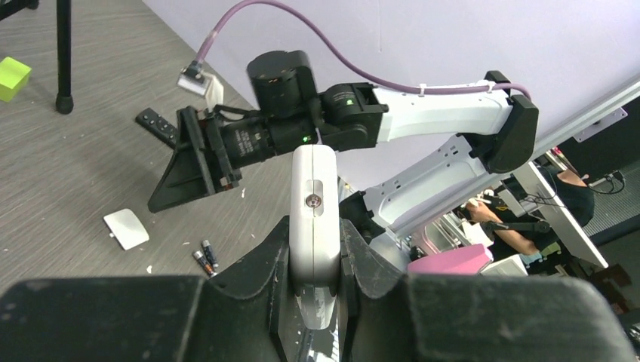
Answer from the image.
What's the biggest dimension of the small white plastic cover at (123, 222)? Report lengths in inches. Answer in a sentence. It's 2.0 inches long.
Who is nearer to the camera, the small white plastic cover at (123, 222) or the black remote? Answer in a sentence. It looks like the small white plastic cover is nearer.
